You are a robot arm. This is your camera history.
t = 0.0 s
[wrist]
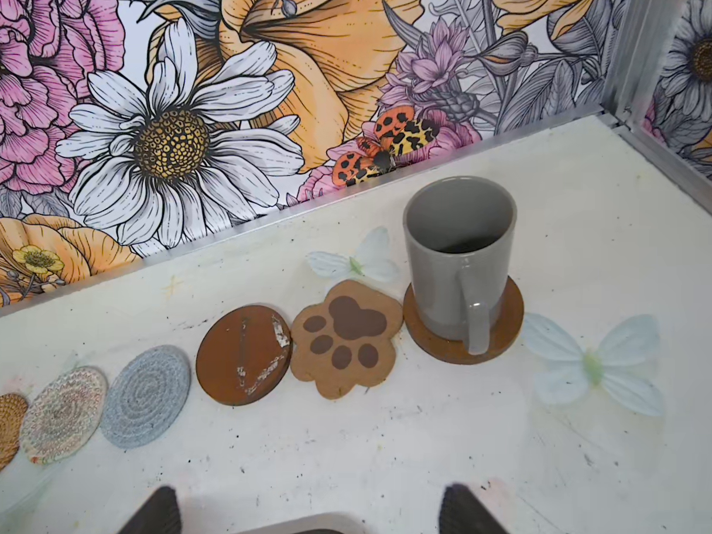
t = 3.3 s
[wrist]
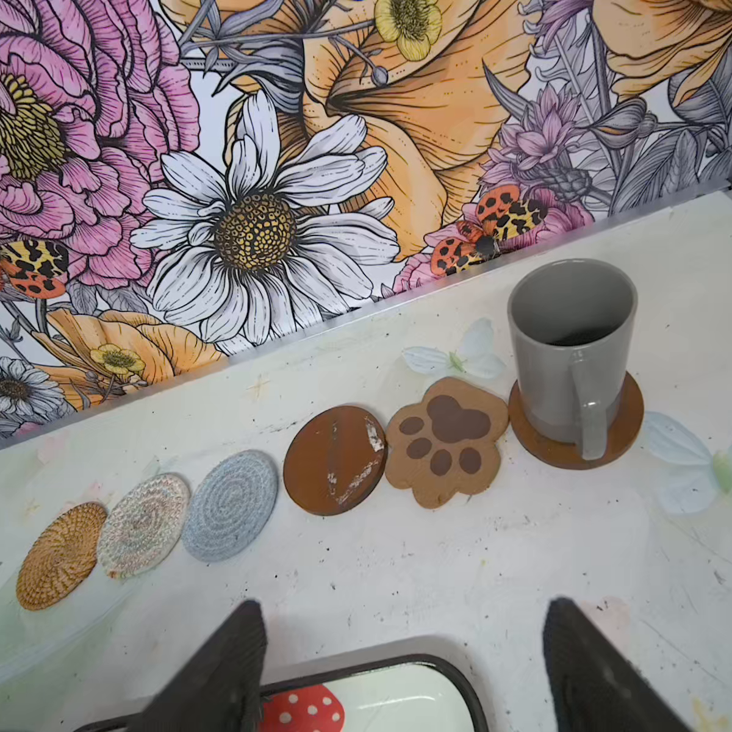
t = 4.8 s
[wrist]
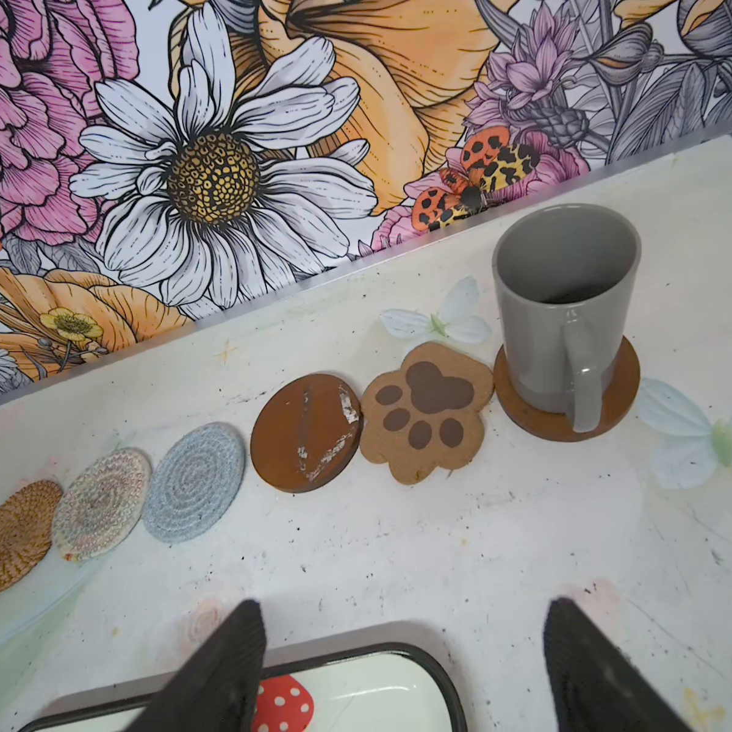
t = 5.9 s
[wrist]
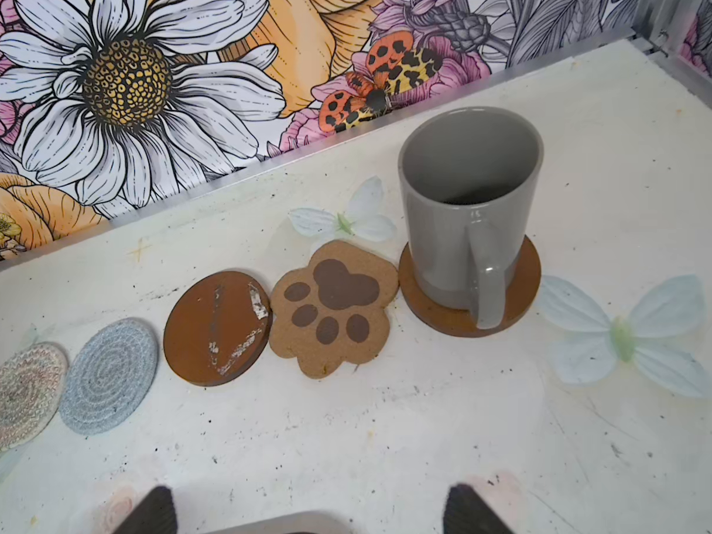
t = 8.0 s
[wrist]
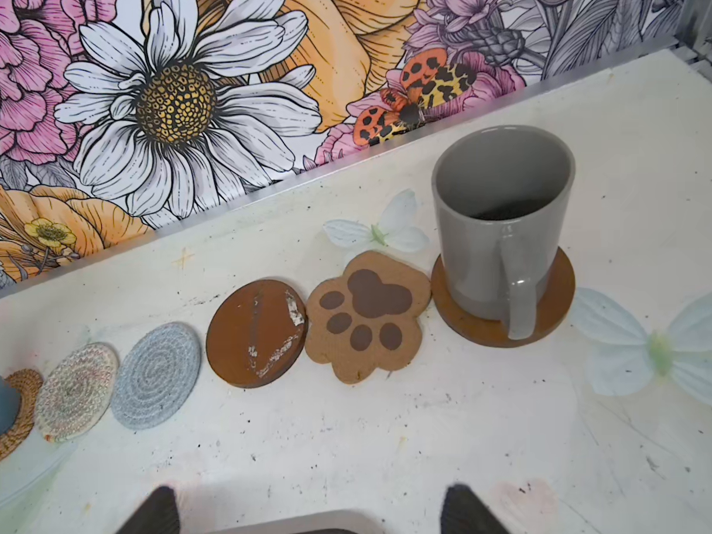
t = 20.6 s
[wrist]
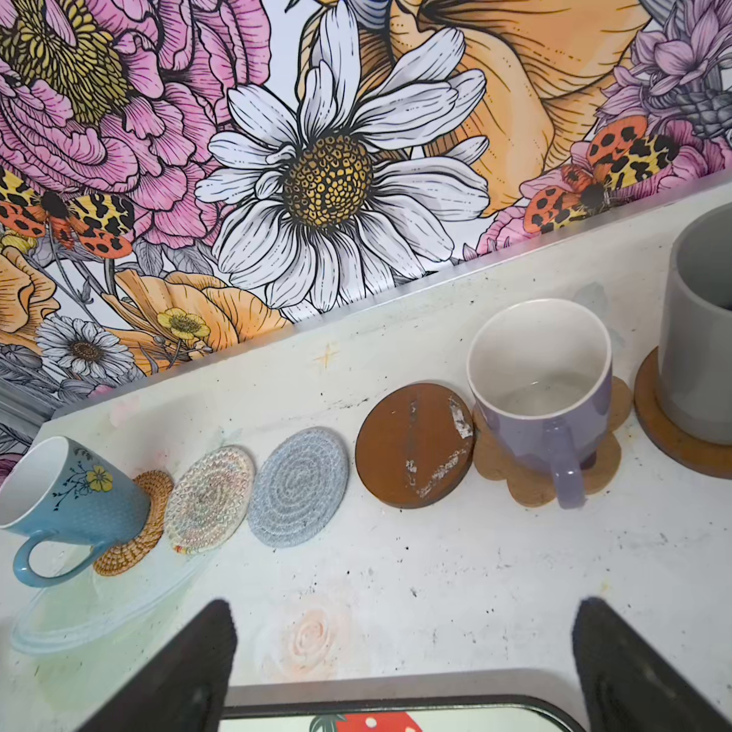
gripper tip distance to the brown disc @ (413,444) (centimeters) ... 25.9
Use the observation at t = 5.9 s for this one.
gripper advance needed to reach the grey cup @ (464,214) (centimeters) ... 15.0
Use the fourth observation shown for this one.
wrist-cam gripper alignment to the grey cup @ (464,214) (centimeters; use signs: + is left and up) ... [-9.0, 2.0]
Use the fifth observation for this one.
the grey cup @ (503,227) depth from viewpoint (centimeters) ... 22.7
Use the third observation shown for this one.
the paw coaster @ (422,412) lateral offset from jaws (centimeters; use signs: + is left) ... -2.0
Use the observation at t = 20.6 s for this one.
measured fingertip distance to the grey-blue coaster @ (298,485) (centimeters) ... 30.7
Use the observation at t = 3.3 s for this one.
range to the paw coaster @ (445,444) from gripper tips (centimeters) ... 29.0
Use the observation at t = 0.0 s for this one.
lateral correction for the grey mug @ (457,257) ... right
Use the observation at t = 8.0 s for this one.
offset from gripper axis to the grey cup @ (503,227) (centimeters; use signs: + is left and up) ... [-11.5, 1.2]
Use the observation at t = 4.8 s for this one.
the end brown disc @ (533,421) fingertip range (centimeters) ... 24.8
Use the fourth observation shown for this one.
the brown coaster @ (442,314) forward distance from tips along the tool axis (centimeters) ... 20.8
